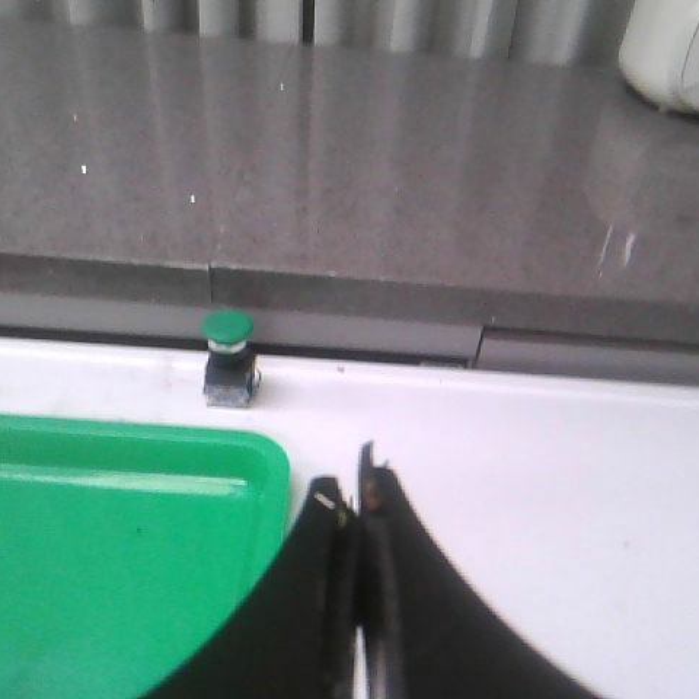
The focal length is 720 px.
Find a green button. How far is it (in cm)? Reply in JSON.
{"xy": [224, 326], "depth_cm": 53.2}
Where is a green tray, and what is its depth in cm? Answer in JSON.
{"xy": [63, 557], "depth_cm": 44.9}
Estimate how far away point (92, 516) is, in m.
0.474
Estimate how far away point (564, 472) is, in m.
0.539
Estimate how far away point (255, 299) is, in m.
0.580
